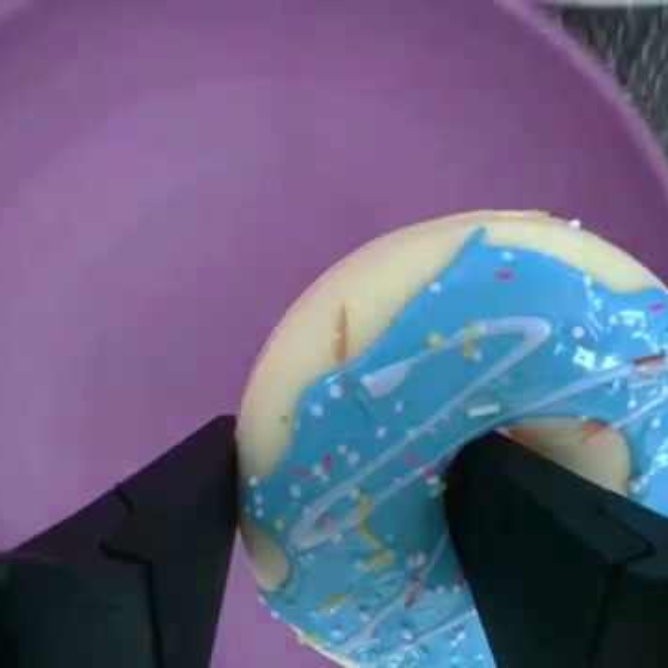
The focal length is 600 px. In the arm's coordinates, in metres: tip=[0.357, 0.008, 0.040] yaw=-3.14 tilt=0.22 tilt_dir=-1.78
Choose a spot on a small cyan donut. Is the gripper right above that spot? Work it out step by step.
Small cyan donut: at (490, 323)
Going straight down, the gripper lands at: (345, 445)
Error right in the image ≈ 0.016 m
Error up in the image ≈ 0.024 m
Image right, in the arm's axes = (cos(yaw), sin(yaw)) = (cos(-3.14), sin(-3.14)) = (-1.000, -0.002)
Image up, in the arm's axes = (-sin(yaw), cos(yaw)) = (0.002, -1.000)
Move = error right * image right + error up * image up = 0.016 * (-1.000, -0.002) + 0.024 * (0.002, -1.000) = (-0.016, -0.024) m
Goal = tip + move = (0.357, 0.008) + (-0.016, -0.024) = (0.341, -0.016) m
Distance to move = sqrt((-0.016)^2 + (-0.024)^2) = 0.029 m
Lined up (within 0.02 m)? 0.029 >= 0.02, so no
